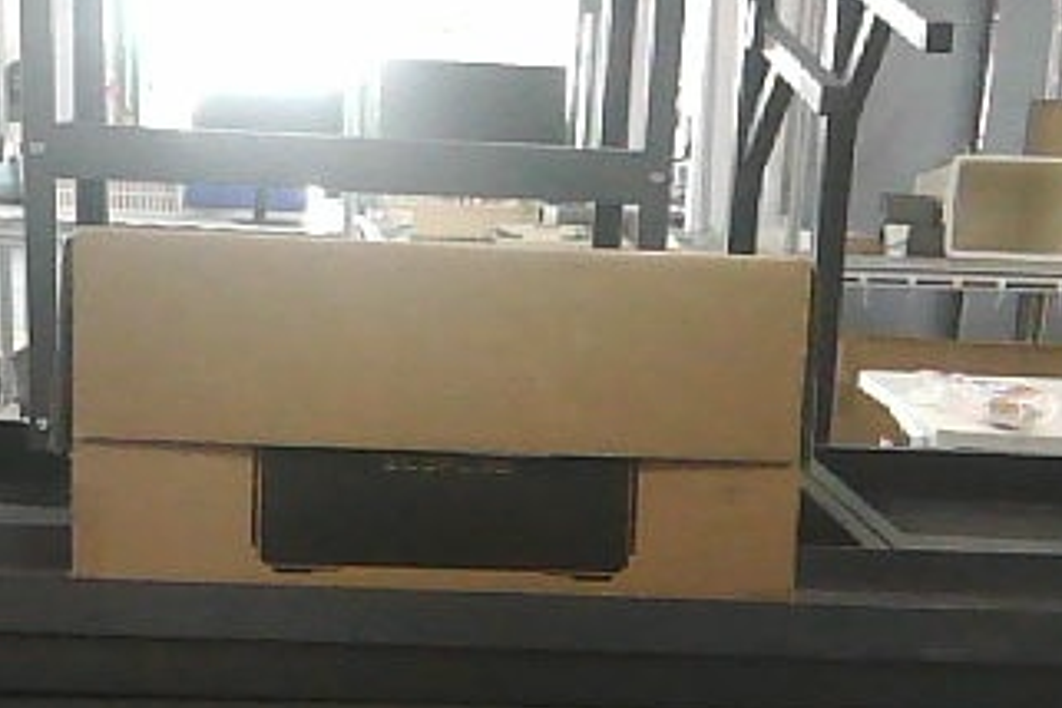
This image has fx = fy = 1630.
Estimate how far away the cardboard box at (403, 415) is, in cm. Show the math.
Actual span ≈ 44.6 cm
Edges: (74, 402), (798, 432)
Apparent span = √((798 - 74)² + (432 - 402)²) = 725 px
Depth = focal length · actual span / apparent span = 1630 · 44.6 / 725 = 100.3 cm
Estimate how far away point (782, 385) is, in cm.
101.9
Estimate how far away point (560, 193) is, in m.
1.598
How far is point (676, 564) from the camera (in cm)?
103.9
